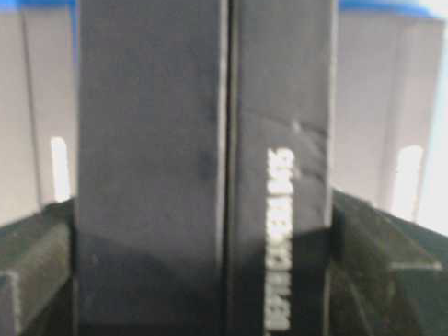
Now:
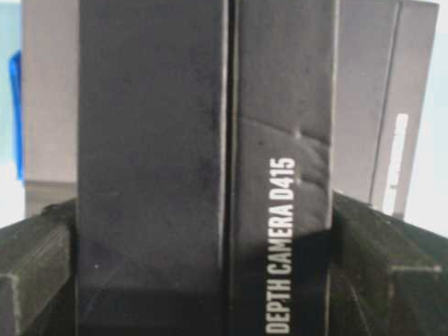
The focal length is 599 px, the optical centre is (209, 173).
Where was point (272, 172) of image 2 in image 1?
moved
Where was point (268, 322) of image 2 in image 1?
moved
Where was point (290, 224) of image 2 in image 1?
moved
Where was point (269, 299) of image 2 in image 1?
moved
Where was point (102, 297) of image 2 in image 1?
moved
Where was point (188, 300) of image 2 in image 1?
moved
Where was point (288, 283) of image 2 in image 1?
moved
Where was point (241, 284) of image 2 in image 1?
moved
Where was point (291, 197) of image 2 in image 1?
moved
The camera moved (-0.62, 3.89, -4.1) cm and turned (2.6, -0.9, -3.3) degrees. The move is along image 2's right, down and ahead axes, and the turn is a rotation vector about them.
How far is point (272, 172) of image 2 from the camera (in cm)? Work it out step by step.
In image 1: it moved, so can't triangulate
Depth by eye ≈ 12.5 cm
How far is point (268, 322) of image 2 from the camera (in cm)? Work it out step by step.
In image 1: it moved, so can't triangulate
Depth by eye ≈ 12.9 cm
